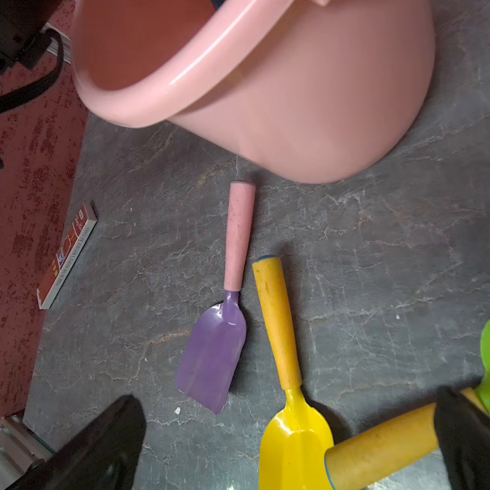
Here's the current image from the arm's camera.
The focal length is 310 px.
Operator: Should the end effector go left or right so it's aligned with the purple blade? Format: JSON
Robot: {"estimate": "left"}
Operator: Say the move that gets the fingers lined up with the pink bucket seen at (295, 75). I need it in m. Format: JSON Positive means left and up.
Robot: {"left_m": -0.004, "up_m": 0.084}
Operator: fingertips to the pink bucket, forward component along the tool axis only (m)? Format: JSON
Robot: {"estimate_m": 0.103}
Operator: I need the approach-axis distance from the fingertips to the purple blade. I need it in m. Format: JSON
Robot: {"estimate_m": 0.157}
